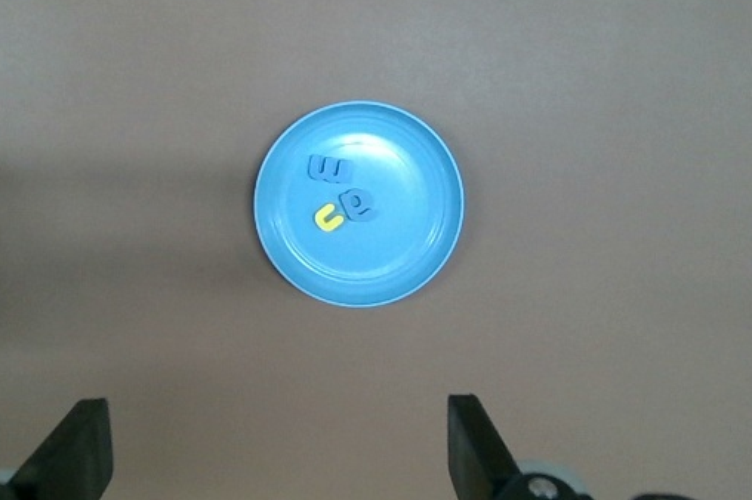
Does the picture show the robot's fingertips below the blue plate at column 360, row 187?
yes
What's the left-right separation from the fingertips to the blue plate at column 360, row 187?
right: 5.5cm
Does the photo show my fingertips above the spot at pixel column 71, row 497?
yes
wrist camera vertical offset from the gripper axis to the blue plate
up: 2.3cm
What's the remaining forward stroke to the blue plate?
about 39.7cm
